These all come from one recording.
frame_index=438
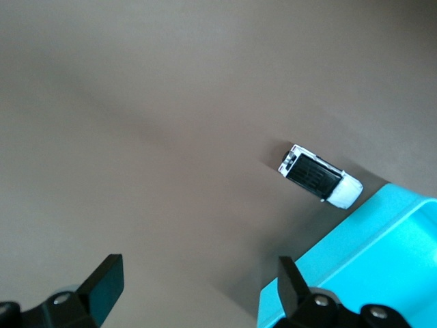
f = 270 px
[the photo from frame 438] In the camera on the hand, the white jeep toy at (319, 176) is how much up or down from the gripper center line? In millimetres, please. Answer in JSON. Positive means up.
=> {"up_mm": 20}
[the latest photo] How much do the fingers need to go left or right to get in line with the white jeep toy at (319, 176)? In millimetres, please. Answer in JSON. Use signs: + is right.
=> {"right_mm": 150}
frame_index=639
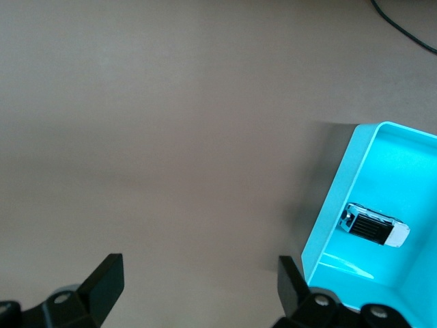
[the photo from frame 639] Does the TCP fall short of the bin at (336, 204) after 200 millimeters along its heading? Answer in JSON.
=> {"estimate": true}
